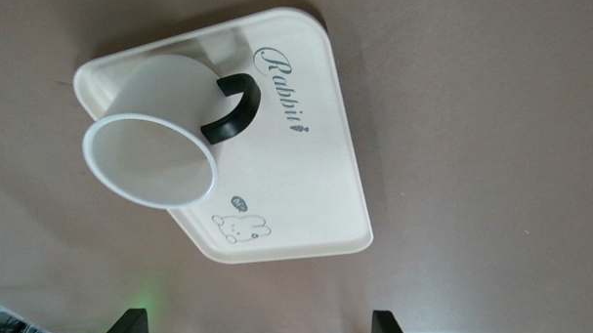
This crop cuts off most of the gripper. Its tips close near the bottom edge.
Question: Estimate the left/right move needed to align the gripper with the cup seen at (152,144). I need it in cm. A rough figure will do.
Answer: Left: 10 centimetres.

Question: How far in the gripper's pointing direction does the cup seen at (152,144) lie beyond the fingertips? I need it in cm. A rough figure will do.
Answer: Approx. 17 centimetres.

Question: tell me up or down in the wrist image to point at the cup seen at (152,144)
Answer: Up.

